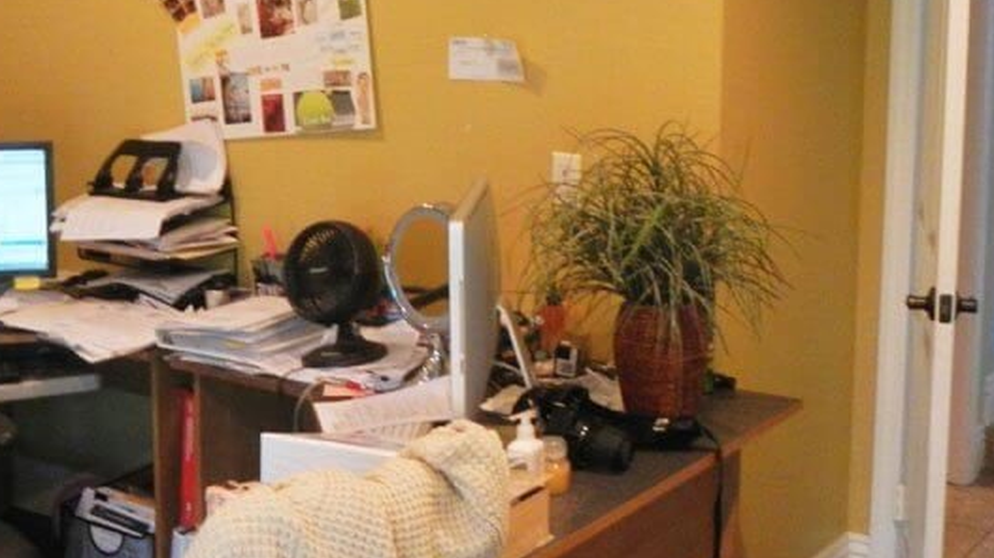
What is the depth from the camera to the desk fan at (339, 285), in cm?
316.4
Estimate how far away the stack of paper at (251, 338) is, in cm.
321.1
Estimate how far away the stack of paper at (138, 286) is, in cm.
363.3
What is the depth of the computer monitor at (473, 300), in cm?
253.7
